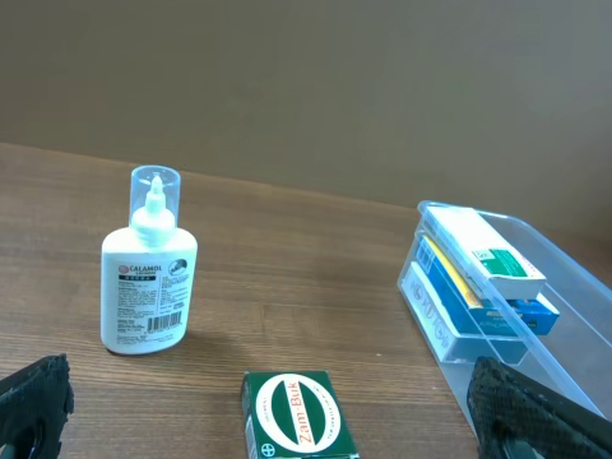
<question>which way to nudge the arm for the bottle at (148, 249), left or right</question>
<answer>left</answer>
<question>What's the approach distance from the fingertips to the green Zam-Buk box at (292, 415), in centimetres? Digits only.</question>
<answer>11.3</answer>
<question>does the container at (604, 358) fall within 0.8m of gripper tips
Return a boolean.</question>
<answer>true</answer>
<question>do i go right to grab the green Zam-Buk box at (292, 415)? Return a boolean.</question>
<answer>true</answer>
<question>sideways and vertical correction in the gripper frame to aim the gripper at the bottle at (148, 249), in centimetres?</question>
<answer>left by 7.8, then down by 5.4</answer>
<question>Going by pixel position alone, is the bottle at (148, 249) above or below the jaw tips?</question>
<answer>above</answer>
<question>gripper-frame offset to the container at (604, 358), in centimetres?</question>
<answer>right by 28.0, then down by 17.6, then forward by 19.2</answer>
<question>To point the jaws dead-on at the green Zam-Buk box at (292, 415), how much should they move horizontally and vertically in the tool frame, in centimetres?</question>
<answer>right by 1.4, then down by 14.8</answer>
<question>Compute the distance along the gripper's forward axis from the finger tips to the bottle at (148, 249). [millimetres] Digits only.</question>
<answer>160</answer>
